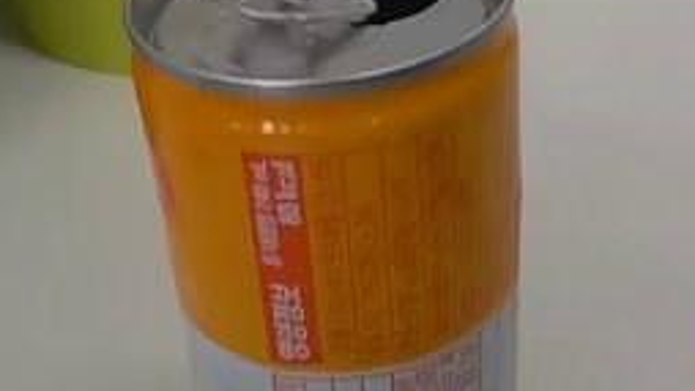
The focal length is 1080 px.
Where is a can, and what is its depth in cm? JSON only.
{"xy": [340, 293], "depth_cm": 13.7}
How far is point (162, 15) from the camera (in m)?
0.141
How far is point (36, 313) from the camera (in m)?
0.287
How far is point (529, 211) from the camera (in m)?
0.308
